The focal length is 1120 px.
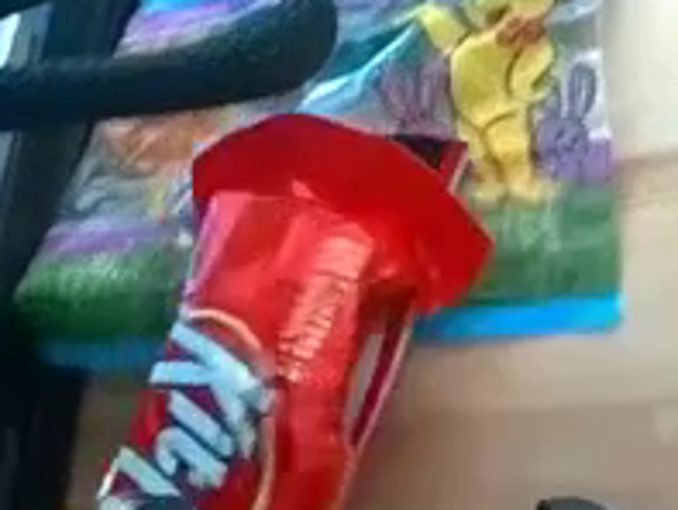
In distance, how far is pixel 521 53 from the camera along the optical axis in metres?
0.130

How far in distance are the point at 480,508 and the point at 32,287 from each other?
58 millimetres

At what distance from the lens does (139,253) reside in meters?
0.126

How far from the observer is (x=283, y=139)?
116mm

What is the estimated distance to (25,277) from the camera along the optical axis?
0.425 ft

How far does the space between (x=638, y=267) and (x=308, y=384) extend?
0.035 metres

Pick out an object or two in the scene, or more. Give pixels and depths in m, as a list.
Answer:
- blue-green packet [500,22]: 0.133 m
- red candy bar [273,473]: 0.102 m

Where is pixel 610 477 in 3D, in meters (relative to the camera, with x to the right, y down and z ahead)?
(0.025, 0.021, 0.102)

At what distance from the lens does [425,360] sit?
0.119 meters

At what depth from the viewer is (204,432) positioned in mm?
103

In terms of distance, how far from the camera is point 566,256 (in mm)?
116

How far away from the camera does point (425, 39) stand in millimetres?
134

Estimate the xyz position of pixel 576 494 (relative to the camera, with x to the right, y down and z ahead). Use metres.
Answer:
(0.022, 0.022, 0.103)

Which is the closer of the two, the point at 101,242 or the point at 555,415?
the point at 555,415

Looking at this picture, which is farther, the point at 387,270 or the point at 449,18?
the point at 449,18

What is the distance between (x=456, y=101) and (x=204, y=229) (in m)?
0.033
